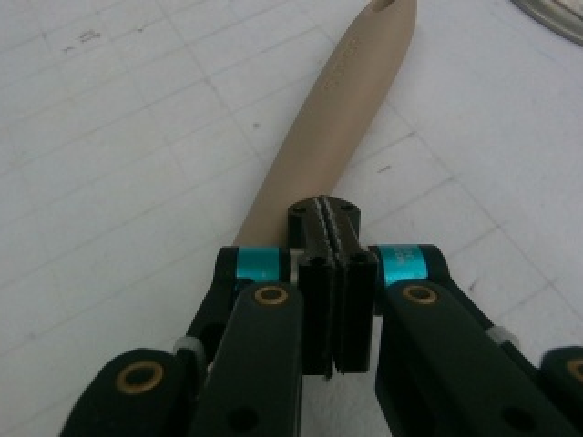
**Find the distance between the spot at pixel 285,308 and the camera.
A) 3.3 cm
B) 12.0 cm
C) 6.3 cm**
C

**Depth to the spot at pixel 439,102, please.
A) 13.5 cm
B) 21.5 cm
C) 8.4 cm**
A

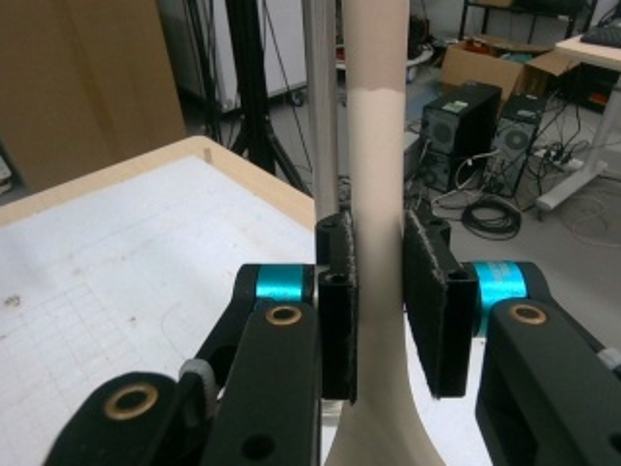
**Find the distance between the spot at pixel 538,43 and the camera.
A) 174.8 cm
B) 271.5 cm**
B

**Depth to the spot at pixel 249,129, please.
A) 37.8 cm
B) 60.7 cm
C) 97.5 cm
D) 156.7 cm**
D

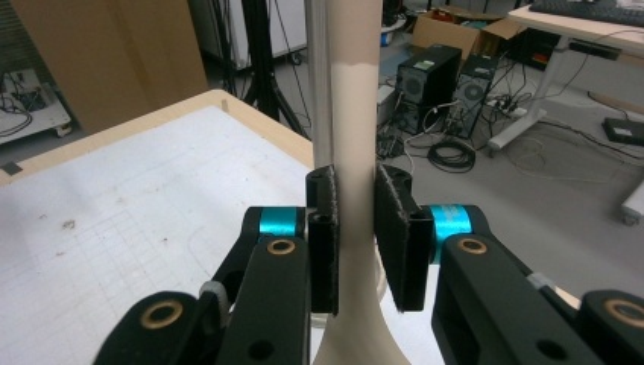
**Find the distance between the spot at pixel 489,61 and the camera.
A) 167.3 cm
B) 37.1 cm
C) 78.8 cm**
A

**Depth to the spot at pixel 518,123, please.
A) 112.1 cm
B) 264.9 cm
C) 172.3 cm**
C

